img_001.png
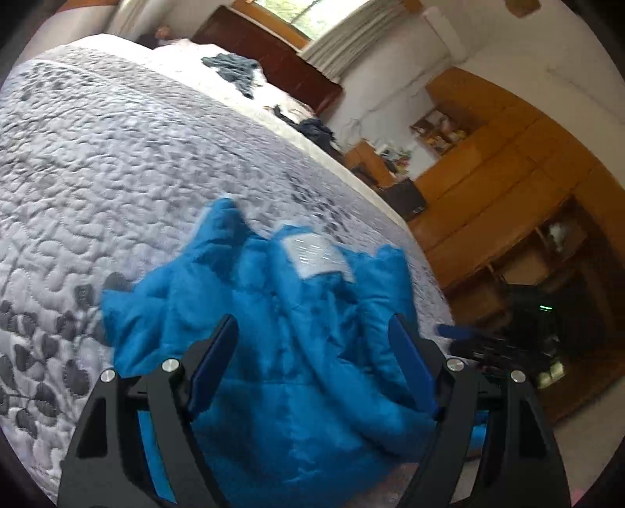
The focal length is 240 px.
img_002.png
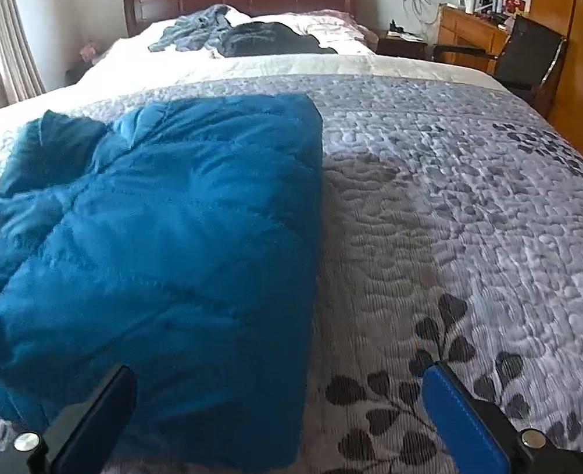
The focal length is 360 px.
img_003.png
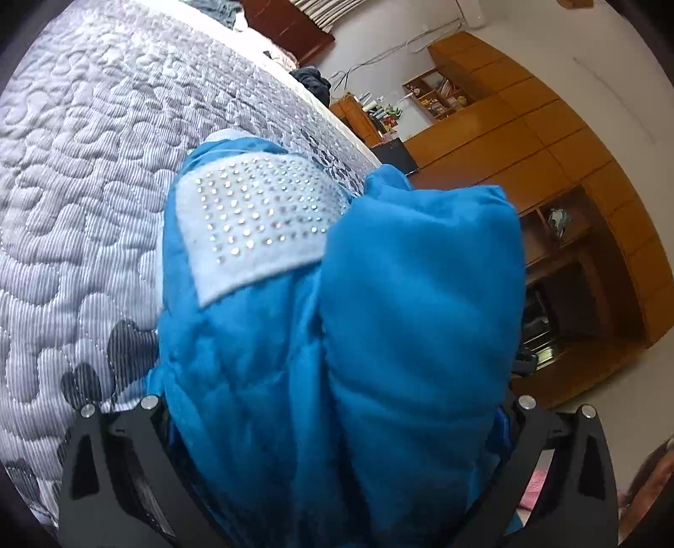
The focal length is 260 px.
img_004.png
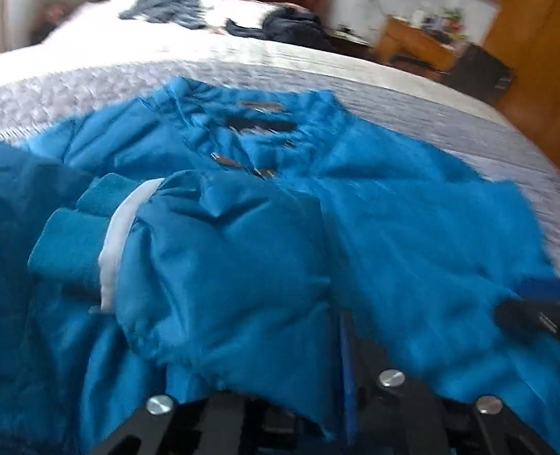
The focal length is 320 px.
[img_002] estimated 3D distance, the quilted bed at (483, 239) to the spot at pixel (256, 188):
0.24 m
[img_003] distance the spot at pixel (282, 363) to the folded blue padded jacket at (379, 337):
0.03 m
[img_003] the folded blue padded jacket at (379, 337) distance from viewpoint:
0.06 m
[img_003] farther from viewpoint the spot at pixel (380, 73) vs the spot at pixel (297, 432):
The spot at pixel (380, 73)
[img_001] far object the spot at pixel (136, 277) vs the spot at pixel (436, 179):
The spot at pixel (436, 179)
